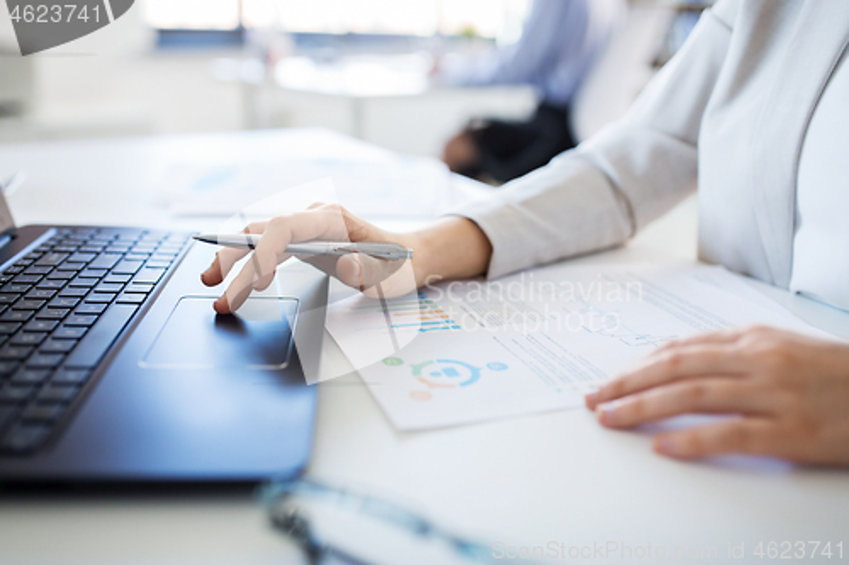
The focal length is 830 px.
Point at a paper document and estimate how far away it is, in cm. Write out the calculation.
Pixel: (528, 336)
Edges: (355, 363), (831, 336)
Span in the image = sqrt((831 - 355)^2 + (363 - 336)^2) = 477 px
Real span ≈ 27.7 cm
Distance from the camera = focal length * real span / span in the image = 830 * 27.7 / 477 = 48.2 cm
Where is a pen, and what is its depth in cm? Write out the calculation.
Pixel: (314, 246)
Edges: (194, 236), (411, 253)
Span in the image = sqrt((411 - 194)^2 + (253 - 236)^2) = 218 px
Real span ≈ 13.4 cm
Distance from the camera = focal length * real span / span in the image = 830 * 13.4 / 218 = 51.0 cm
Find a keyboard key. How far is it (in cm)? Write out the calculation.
Pixel: (101, 336)
Edges: (72, 367), (129, 304)
Span in the image = sqrt((129 - 72)^2 + (367 - 304)^2) = 85 px
Real span ≈ 4.3 cm
Distance from the camera = focal length * real span / span in the image = 830 * 4.3 / 85 = 42.0 cm
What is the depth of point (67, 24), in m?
0.670
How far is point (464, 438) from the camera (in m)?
0.389
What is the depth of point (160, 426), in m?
0.362
